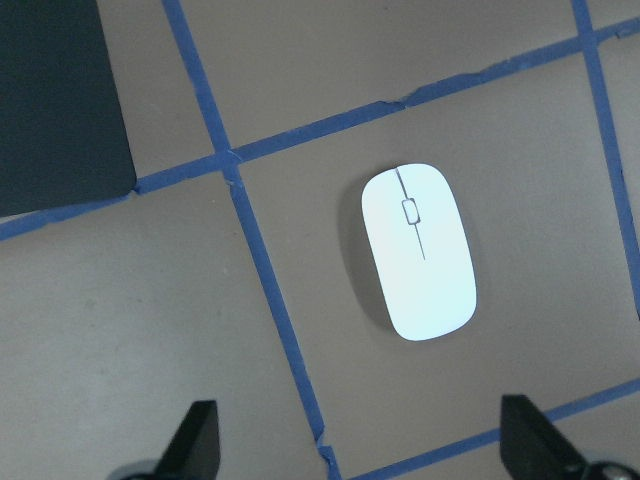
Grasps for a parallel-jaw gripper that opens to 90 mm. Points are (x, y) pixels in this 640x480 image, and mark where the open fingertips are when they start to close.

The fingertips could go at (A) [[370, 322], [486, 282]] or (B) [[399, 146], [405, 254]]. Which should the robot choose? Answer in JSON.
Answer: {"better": "A", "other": "finger_hits_object"}

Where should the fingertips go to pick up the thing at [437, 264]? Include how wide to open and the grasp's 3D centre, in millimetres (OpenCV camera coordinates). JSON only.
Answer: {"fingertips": [[356, 269], [474, 234]], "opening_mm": 80, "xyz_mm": [61, 7, 299]}

